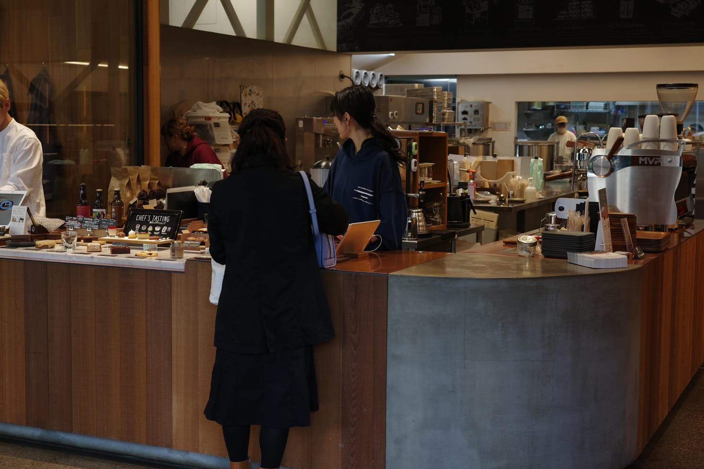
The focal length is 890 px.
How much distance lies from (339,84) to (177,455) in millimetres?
7044

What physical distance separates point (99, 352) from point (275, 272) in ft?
3.81

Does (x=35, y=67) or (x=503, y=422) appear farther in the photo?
(x=35, y=67)

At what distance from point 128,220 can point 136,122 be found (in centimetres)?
282

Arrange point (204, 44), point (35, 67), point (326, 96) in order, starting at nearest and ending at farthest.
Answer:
point (35, 67) → point (204, 44) → point (326, 96)

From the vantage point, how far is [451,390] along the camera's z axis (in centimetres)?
326

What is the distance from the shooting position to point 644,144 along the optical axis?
4.32 meters

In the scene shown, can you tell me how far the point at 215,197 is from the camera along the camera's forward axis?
3146mm

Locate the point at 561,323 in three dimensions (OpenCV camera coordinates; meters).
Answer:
(0.77, 0.33, 3.27)

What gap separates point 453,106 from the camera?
14.3m

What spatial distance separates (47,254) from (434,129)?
7.70 m

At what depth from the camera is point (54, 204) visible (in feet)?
20.4

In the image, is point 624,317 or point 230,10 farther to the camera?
point 230,10

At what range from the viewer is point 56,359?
393 centimetres

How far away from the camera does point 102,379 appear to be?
3843 mm

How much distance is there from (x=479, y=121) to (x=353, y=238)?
34.5 ft

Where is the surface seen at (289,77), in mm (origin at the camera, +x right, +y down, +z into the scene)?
(-664, -1660, 9332)

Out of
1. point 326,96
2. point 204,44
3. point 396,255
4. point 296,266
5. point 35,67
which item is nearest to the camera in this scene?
point 296,266

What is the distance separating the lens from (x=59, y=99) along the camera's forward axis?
6.25m

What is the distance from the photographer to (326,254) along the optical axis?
3.35m

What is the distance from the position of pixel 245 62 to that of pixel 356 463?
19.3 ft

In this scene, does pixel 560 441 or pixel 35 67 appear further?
pixel 35 67

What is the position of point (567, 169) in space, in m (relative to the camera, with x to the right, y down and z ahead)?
(2.35, -0.71, 9.67)
